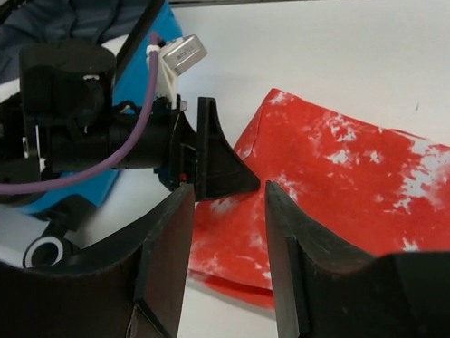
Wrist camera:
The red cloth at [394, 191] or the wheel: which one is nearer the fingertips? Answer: The red cloth
